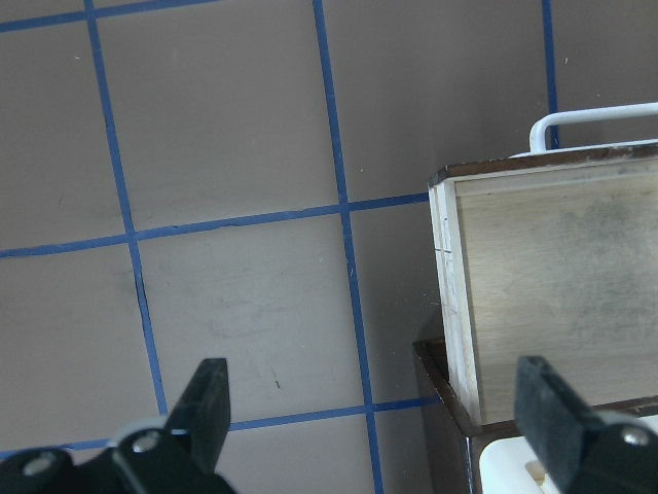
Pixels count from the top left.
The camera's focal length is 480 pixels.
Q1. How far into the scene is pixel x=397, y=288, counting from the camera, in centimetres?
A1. 54.6

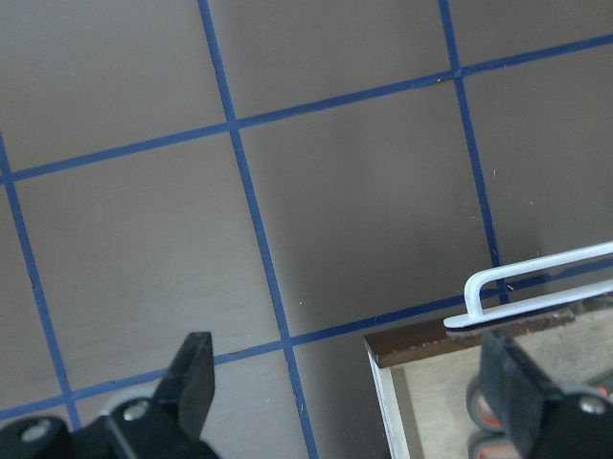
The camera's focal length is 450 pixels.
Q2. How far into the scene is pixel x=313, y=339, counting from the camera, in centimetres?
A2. 48.1

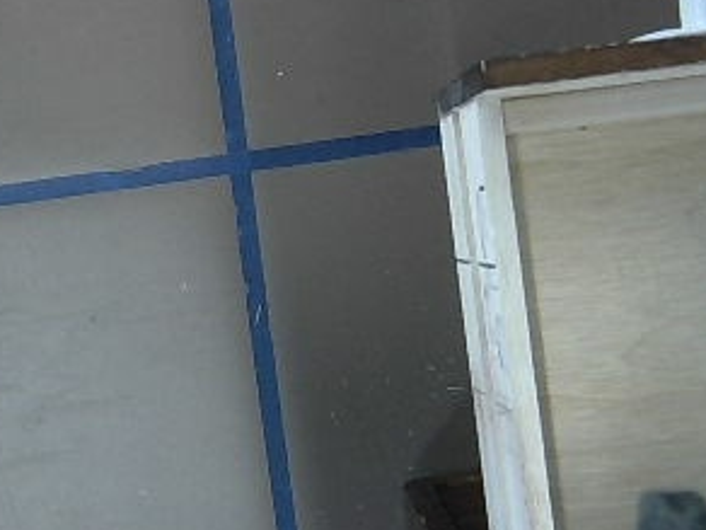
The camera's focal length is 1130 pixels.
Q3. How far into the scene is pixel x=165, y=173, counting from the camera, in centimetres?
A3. 52.3

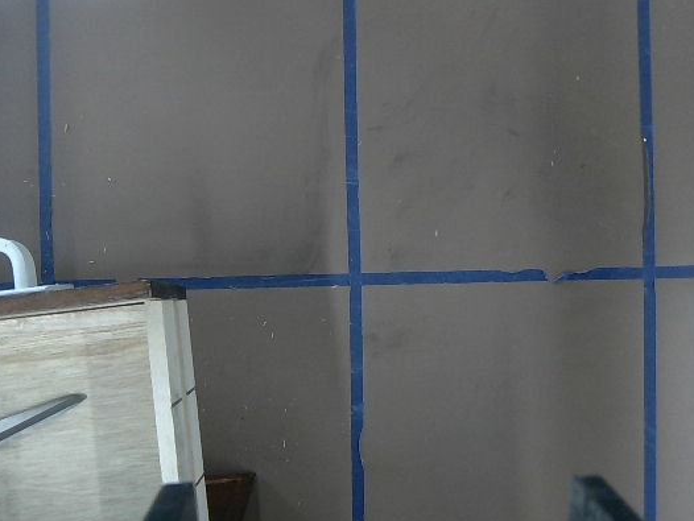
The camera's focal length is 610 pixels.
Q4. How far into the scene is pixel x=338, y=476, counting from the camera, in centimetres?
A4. 49.0

